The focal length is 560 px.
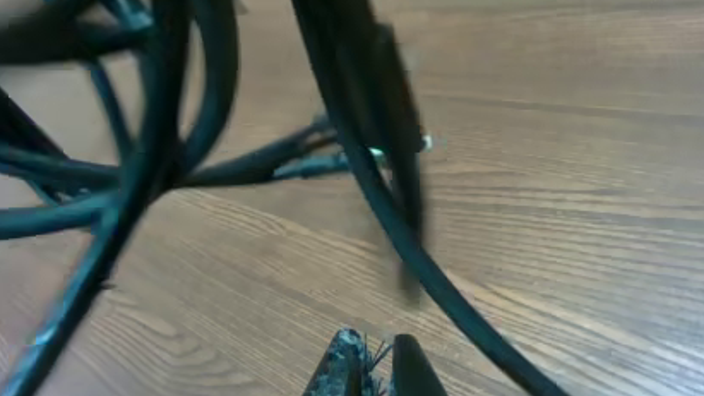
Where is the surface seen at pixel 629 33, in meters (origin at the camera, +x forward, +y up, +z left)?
(0.579, 0.180, -0.305)

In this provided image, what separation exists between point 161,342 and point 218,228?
14.6 centimetres

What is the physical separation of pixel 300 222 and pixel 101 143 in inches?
21.36

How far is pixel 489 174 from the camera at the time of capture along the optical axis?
0.557 m

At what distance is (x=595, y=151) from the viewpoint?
511 millimetres

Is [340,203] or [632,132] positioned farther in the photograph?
[340,203]

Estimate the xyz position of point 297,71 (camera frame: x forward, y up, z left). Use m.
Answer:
(0.860, 0.198, 0.084)

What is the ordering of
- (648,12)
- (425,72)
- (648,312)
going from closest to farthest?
(648,312)
(648,12)
(425,72)

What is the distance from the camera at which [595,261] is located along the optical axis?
448 mm

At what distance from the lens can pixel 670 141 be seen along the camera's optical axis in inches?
18.84

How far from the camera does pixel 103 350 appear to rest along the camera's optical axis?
671mm

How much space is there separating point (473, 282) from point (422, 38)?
1.301ft

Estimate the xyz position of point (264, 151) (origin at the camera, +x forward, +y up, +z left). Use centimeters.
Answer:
(76.6, 6.4, 11.8)

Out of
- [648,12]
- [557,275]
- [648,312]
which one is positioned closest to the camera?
[648,312]

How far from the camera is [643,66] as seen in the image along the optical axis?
0.543 metres

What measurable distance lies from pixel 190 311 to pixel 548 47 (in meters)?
0.509

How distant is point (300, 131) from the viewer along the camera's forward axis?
0.754m

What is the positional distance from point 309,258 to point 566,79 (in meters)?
0.338

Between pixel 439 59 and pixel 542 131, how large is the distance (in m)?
0.209

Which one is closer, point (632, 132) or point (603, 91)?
point (632, 132)

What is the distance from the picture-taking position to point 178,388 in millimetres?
583

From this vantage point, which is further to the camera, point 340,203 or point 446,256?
point 340,203

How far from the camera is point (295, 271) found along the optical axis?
602mm
